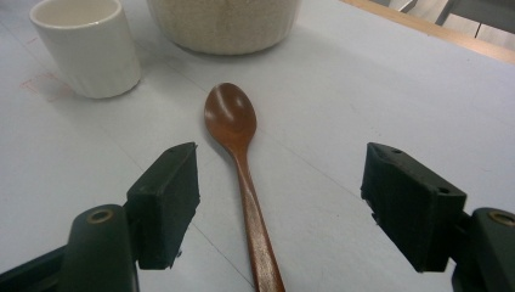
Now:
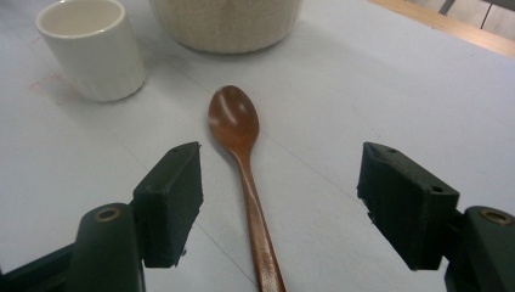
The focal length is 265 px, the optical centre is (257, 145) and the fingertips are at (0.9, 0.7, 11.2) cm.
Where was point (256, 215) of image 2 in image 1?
[253, 212]
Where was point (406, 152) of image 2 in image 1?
[410, 153]
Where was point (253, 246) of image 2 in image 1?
[249, 244]
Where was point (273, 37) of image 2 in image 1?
[271, 38]
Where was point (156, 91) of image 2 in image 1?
[151, 90]
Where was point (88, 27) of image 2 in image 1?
[82, 19]
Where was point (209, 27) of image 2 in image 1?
[206, 26]
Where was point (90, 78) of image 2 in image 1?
[83, 72]
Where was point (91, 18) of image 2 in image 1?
[87, 11]
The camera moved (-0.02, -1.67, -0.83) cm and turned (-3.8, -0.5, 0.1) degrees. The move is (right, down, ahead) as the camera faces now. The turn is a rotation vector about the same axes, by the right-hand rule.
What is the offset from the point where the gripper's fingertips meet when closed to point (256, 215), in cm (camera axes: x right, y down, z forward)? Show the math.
Same point in image 1: (253, 212)
Lens distortion: small
Without the rotation = (253, 212) rotated by (3.8, 0.5, -0.1) degrees = (255, 194)
Parallax in y = 194 − 215 = -21 px
Pixels from centre = 194 − 145 = 49 px
Depth = (focal length × move down − pixels from centre × move ahead) / parallax = (265 × (-1.67) − 49 × (-0.83)) / (-21) = (-442.55 − (-40.67)) / (-21) = -401.88 / (-21) = 19.1 cm
Right of the camera = (x − centre x) × depth / focal length = (256 − 257) × 19.1 / 265 = -0.1 cm
Down from the camera = (y − centre y) × depth / focal length = (215 − 145) × 19.1 / 265 = 5.0 cm
Offset = (right, down, depth) − fingertips = (-0.1, 5.0, 19.1) − (0.9, 0.7, 11.2) = (-1.0, 4.3, 7.9) cm
Would the fingertips close on that exact spot? no
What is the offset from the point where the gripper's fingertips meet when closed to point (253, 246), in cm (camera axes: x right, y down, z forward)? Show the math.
Same point in image 1: (249, 244)
Lens distortion: small
Without the rotation = (249, 244) rotated by (3.8, 0.5, -0.1) degrees = (252, 224)
Parallax in y = 224 − 246 = -22 px
Pixels from centre = 224 − 145 = 79 px
Depth = (focal length × move down − pixels from centre × move ahead) / parallax = (265 × (-1.67) − 79 × (-0.83)) / (-22) = (-442.55 − (-65.57)) / (-22) = -376.98 / (-22) = 17.1 cm
Right of the camera = (x − centre x) × depth / focal length = (253 − 257) × 17.1 / 265 = -0.3 cm
Down from the camera = (y − centre y) × depth / focal length = (246 − 145) × 17.1 / 265 = 6.5 cm
Offset = (right, down, depth) − fingertips = (-0.3, 6.5, 17.1) − (0.9, 0.7, 11.2) = (-1.2, 5.8, 5.9) cm
Would the fingertips close on that exact spot? no
